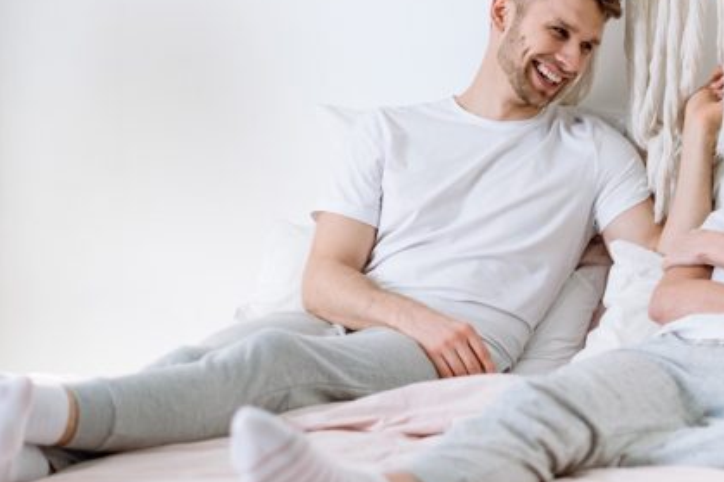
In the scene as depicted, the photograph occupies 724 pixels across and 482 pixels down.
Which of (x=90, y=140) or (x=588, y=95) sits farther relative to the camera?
(x=90, y=140)

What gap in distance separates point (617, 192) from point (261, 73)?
36.2 inches

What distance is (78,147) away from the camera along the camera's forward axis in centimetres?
303

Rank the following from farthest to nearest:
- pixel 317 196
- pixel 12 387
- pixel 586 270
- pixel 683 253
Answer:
pixel 317 196, pixel 586 270, pixel 683 253, pixel 12 387

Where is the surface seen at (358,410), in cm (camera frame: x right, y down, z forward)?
(0, 20, 167)

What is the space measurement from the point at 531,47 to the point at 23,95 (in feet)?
4.54

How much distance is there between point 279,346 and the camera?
1739mm

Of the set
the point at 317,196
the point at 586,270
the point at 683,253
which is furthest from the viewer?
the point at 317,196

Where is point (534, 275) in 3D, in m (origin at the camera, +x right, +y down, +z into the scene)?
(0.26, 0.05, 2.08)

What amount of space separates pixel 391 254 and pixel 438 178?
142 millimetres

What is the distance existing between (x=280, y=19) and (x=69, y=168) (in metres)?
0.64

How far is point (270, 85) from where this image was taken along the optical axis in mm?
2736

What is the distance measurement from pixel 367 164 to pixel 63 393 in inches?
33.6

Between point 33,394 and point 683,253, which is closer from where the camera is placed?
point 33,394

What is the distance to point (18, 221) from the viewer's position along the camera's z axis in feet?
10.3

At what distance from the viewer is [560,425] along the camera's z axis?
140 centimetres

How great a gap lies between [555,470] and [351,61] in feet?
4.48

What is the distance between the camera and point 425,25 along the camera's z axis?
2522 mm

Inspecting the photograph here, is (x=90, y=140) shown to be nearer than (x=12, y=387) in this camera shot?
No

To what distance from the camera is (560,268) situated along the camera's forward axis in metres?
2.10

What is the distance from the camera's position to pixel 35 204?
310 centimetres

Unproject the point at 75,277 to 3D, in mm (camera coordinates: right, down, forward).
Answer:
(-626, 79, 3067)

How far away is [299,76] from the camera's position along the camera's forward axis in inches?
106
